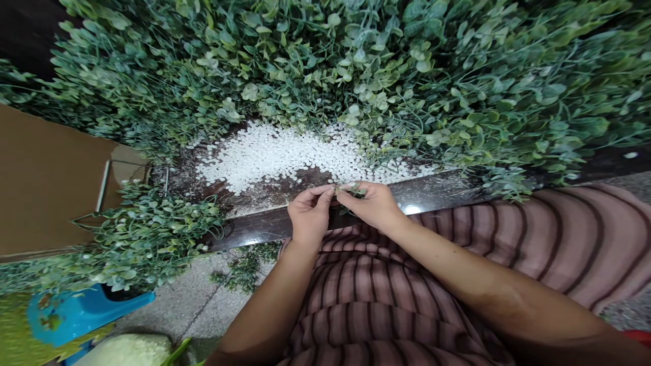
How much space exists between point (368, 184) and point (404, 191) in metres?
0.09

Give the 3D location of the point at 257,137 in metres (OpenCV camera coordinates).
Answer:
(-0.134, -0.131, 0.343)

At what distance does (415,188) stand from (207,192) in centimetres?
41.4

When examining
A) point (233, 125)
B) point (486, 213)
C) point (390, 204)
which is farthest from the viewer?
point (233, 125)

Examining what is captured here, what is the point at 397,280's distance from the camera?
0.697 ft

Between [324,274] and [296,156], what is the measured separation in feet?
0.91

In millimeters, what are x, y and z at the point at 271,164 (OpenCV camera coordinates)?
(-97, -51, 317)

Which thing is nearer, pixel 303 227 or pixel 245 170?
pixel 303 227

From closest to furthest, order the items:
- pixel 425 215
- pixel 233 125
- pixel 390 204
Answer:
pixel 390 204
pixel 425 215
pixel 233 125

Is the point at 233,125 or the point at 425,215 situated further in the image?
the point at 233,125

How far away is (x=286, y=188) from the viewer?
0.31m

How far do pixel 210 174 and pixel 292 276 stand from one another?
1.022 feet

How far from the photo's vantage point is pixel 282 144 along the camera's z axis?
32.2 cm

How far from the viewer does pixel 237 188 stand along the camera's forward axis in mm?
329

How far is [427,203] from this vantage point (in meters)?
0.26

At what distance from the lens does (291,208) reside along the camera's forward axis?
230mm

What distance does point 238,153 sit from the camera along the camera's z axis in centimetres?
34.7

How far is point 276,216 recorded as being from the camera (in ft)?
0.98

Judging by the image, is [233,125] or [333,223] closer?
[333,223]

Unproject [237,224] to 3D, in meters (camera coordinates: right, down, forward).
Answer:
(-0.162, 0.106, 0.313)

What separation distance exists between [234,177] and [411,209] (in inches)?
13.45

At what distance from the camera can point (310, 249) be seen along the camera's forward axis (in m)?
0.22

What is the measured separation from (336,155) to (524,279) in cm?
29.7
